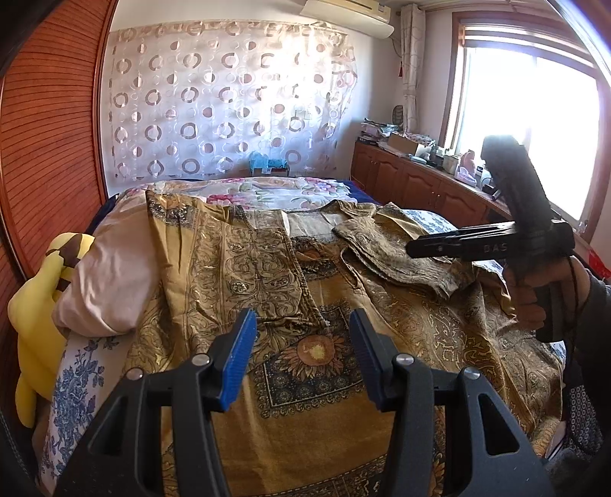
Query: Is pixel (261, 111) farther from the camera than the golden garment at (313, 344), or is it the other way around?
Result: pixel (261, 111)
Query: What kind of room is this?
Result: It looks like a bedroom with a large window and wooden cabinets.
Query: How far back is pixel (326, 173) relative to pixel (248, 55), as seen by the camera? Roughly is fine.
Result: 0.9m
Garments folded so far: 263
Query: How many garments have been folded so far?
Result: So far, 263 garments have been folded.
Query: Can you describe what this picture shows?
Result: A patterned golden-brown garment is spread out on a bed in a bright bedroom, with black gripper jaws in the foreground and a hand holding another black device on the right.
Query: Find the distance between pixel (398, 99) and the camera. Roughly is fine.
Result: 1.9m
